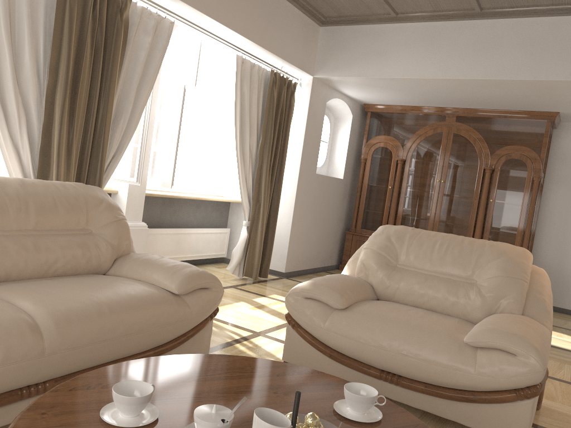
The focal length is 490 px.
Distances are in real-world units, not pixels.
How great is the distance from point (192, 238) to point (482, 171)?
11.6ft

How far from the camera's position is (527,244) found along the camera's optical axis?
18.7 ft

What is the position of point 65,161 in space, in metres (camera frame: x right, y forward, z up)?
(-1.40, 3.15, 0.33)

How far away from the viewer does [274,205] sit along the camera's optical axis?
5.43 meters

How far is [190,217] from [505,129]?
3818mm

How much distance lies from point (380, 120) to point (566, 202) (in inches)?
98.1

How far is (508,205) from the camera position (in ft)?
19.1

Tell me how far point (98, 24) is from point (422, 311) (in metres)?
2.73

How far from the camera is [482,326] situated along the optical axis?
7.54 feet

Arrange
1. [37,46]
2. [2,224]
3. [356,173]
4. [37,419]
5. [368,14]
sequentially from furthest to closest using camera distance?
1. [356,173]
2. [368,14]
3. [37,46]
4. [2,224]
5. [37,419]

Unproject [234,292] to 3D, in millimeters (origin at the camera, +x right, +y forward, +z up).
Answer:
(-474, 4599, -729)

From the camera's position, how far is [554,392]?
3132 mm

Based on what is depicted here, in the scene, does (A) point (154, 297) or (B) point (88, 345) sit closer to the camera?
(B) point (88, 345)

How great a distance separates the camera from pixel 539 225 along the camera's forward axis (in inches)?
242

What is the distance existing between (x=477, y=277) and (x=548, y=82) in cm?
257

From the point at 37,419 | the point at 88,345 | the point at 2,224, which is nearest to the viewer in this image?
the point at 37,419

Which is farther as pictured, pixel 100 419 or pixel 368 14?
pixel 368 14

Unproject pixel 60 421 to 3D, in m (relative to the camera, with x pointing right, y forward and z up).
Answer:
(-0.56, 1.23, -0.51)

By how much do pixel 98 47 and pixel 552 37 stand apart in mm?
3768

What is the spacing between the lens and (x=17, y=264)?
218cm

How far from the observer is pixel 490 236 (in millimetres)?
5909

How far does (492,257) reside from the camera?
9.22 feet
